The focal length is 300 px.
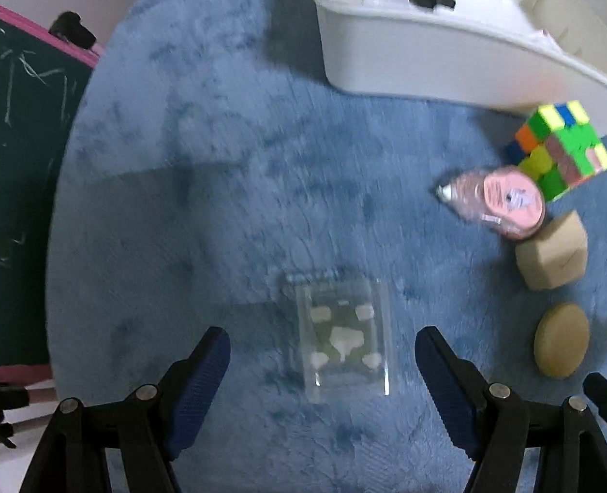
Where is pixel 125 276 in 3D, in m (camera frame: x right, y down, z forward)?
(-0.122, 0.020, 0.177)

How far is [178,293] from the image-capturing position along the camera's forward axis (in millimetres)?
171

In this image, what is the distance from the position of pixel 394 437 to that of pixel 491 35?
0.24 meters

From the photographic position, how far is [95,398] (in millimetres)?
160

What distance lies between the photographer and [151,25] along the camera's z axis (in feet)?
0.77

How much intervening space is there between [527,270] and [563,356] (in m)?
0.07

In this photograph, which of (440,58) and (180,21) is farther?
(180,21)

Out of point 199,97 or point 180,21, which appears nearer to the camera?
point 199,97

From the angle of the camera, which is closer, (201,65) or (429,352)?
(429,352)

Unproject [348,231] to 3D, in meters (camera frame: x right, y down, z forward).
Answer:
(0.026, -0.009, 0.172)

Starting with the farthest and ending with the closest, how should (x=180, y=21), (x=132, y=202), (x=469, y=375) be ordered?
(x=180, y=21), (x=132, y=202), (x=469, y=375)

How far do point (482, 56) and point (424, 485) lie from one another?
0.27m

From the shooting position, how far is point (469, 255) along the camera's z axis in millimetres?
163

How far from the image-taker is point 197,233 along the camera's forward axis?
17.8cm

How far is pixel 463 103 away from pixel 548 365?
0.20 meters

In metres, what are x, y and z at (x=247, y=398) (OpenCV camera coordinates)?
(-0.034, 0.088, 0.156)

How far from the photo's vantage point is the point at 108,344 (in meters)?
0.17

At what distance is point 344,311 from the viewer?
16.2cm

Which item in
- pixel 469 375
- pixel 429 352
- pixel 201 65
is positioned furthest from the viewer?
pixel 201 65

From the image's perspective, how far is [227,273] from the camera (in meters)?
0.17

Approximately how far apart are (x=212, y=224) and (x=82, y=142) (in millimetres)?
172

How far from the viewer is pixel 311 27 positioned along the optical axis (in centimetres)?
21.2

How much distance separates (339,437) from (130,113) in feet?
0.94
